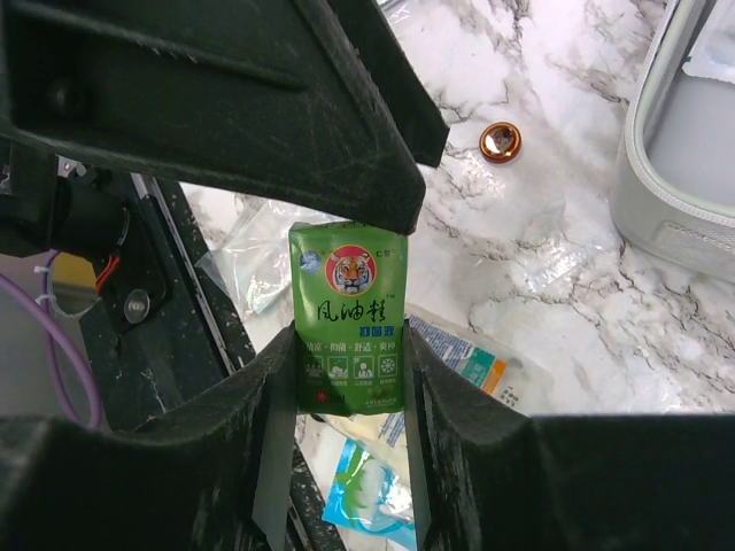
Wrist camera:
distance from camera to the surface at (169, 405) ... 0.36 m
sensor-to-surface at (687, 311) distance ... 0.24 m
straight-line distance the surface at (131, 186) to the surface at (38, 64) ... 0.39 m
